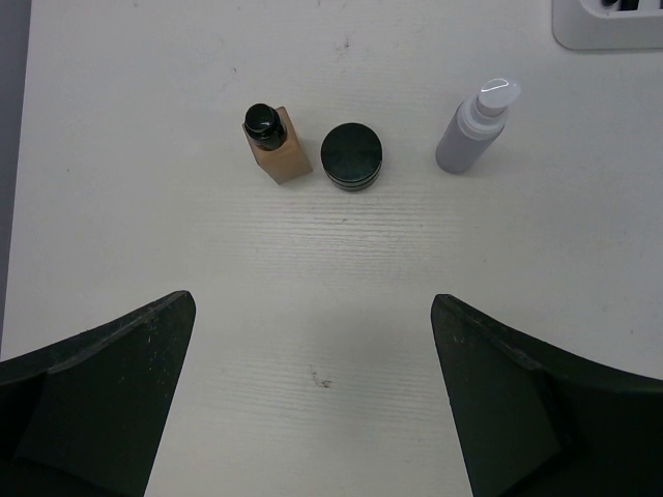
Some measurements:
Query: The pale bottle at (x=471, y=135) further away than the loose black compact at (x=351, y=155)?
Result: no
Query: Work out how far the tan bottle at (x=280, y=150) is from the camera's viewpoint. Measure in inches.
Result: ~10.3 in
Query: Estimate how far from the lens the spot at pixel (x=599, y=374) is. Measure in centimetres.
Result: ~7.4 cm
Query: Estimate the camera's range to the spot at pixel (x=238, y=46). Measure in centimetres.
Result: ~33.7 cm
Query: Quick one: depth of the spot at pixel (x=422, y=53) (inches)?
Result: ~12.7 in
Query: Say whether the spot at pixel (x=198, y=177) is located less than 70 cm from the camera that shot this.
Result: yes
